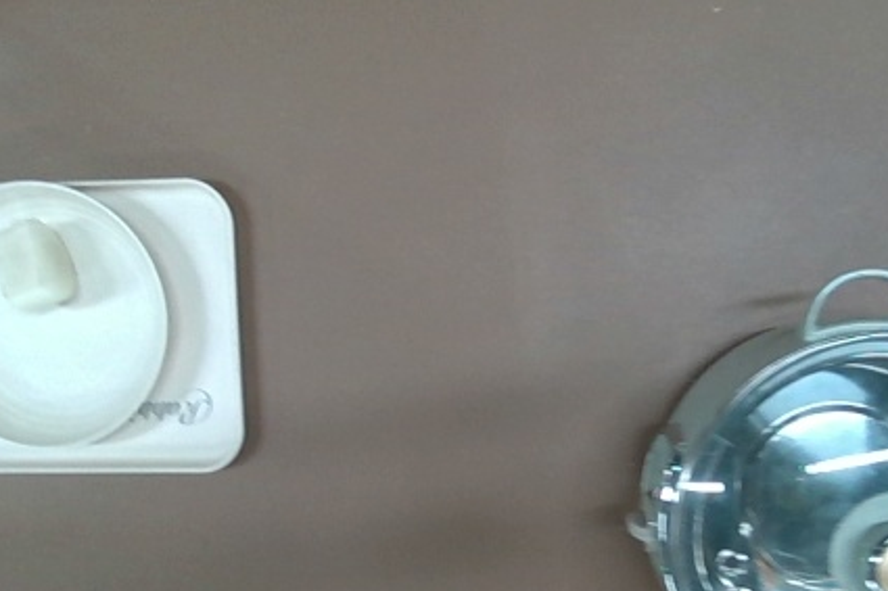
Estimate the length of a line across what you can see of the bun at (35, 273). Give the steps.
Real size ≈ 6.7 cm
Opposite edges: (18, 221), (48, 310)
Size in the image = sqrt((48 - 18)^2 + (310 - 221)^2) = 94 px
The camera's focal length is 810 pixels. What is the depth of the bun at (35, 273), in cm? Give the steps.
Depth = focal length * real size / size in the image = 810 * 6.7 / 94 = 57.7 cm
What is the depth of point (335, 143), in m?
0.591
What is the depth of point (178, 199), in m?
0.598
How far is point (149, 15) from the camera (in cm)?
59.0
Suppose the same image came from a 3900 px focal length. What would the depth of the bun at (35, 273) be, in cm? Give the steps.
Depth = focal length * real size / size in the image = 3900 * 6.7 / 94 = 278.0 cm
